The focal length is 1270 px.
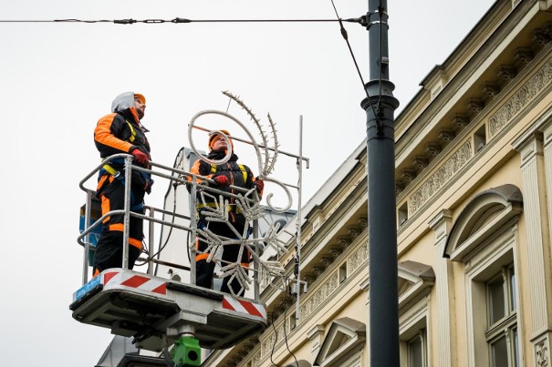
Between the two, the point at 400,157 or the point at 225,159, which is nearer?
the point at 225,159

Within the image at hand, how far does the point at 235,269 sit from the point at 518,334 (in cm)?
406

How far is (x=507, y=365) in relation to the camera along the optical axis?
15890 millimetres

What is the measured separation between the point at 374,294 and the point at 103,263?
161 inches

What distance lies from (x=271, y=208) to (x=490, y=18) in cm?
480

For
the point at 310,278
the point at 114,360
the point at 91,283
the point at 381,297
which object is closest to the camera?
the point at 381,297

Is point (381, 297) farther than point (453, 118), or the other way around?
point (453, 118)

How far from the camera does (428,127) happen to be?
60.1 ft

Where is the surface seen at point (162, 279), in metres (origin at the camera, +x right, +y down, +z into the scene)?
(-1.08, 0.91, 12.06)

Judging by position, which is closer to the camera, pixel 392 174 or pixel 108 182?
pixel 392 174

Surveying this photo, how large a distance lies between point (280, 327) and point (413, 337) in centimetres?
561

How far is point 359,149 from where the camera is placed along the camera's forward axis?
22325mm

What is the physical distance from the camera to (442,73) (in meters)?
18.5

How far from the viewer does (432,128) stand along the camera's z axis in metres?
18.2

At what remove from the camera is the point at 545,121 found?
15547 mm

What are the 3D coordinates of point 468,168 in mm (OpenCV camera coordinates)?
(2663, -215, 17540)

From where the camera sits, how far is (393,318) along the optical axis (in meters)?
9.08

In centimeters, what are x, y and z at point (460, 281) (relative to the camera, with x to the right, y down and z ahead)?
(250, 134, 1723)

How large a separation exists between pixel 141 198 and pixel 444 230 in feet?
19.9

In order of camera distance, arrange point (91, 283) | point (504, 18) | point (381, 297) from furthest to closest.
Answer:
point (504, 18) > point (91, 283) > point (381, 297)

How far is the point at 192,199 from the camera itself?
12.9 metres

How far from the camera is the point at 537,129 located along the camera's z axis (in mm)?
15711

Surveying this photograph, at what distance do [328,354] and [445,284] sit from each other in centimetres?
429
